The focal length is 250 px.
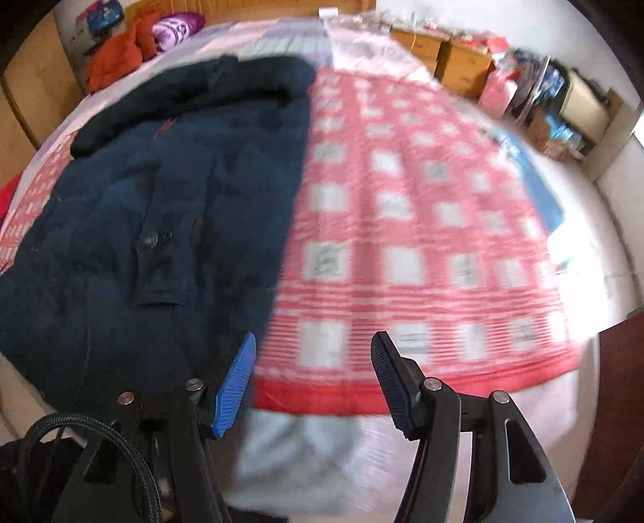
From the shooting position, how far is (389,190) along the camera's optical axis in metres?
0.292

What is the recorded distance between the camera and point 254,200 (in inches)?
9.13

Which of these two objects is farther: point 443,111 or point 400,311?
point 443,111

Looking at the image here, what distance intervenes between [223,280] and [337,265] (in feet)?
0.355

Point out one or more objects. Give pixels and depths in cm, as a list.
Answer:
- large dark navy padded coat [133,225]: 22.1 cm
- red-and-white checked blanket [423,225]: 27.2 cm

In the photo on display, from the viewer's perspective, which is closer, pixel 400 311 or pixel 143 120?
pixel 400 311

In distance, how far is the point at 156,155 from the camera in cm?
27.4

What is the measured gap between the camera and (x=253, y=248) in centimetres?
21.2

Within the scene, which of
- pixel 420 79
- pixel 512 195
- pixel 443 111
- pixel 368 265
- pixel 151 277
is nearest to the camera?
pixel 151 277

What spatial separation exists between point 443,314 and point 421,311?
27 millimetres

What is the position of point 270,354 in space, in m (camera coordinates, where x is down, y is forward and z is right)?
(0.072, 0.204, -0.040)

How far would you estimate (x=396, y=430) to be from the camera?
0.588ft

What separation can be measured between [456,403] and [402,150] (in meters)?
0.365

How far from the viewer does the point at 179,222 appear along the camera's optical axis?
219 millimetres

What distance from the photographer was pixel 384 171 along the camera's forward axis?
0.306 meters

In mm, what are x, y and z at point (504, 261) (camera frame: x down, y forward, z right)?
(-13, 256, 246)

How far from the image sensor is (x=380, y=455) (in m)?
0.171

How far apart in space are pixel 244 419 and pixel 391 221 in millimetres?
252
